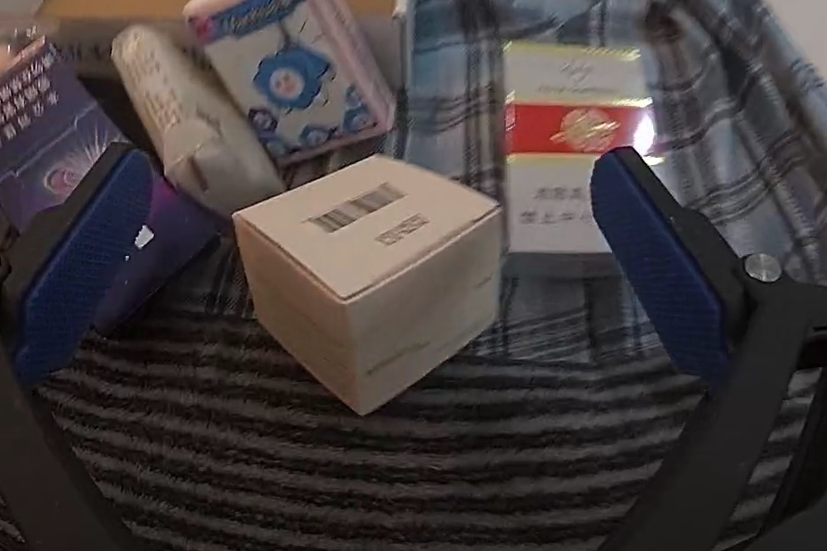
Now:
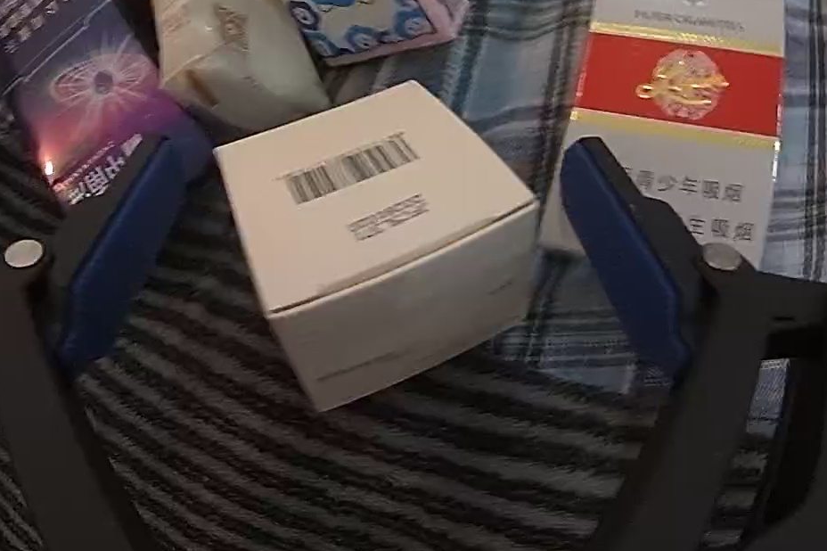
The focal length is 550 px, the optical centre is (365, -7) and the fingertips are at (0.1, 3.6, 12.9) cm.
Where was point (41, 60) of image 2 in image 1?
[31, 155]
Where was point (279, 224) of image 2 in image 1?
[319, 247]
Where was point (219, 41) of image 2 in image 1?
[212, 134]
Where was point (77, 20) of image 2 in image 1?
[66, 120]
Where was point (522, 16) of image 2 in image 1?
[435, 113]
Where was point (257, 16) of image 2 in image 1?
[226, 121]
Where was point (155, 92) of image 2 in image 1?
[152, 180]
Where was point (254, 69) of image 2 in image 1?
[238, 158]
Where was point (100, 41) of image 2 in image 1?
[91, 139]
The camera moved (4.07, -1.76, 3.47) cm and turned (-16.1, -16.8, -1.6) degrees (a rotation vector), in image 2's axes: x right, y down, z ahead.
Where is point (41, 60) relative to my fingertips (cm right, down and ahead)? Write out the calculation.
Same point in image 1: (31, 155)
Lens distortion: large, but it has little effect on this depth
Without the rotation = (31, 155) rotated by (16.1, 16.8, 1.6) degrees = (230, -20)
Shift in x = 230 − 41 = 189 px
Pixels from centre = 230 − 365 = -135 px
Depth = (focal length × move right − pixels from centre × move ahead) ÷ shift = (550 × 4.07 − (-135) × 3.47) ÷ 189 = (2238.5 − (-468.45)) ÷ 189 = 2706.95 ÷ 189 = 14.3 cm
Right of the camera ≈ -9.7 cm
Down from the camera ≈ 2.0 cm
Offset = (right, down, depth) − fingertips = (-9.7, 2.0, 14.3) − (0.1, 3.6, 12.9) = (-9.8, -1.6, 1.4) cm
Between the fingers? no
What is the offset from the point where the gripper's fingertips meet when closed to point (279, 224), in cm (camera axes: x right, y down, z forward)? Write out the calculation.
Same point in image 1: (319, 247)
Lens distortion: large, but it has little effect on this depth
Without the rotation = (319, 247) rotated by (16.1, 16.8, 1.6) degrees = (476, 80)
Shift in x = 476 − 279 = 197 px
Pixels from centre = 476 − 365 = 111 px
Depth = (focal length × move right − pixels from centre × move ahead) ÷ shift = (550 × 4.07 − 111 × 3.47) ÷ 197 = (2238.5 − 385.17) ÷ 197 = 1853.33 ÷ 197 = 9.4 cm
Right of the camera ≈ -1.6 cm
Down from the camera ≈ 4.3 cm
Offset = (right, down, depth) − fingertips = (-1.6, 4.3, 9.4) − (0.1, 3.6, 12.9) = (-1.7, 0.7, -3.5) cm
Between the fingers? maybe
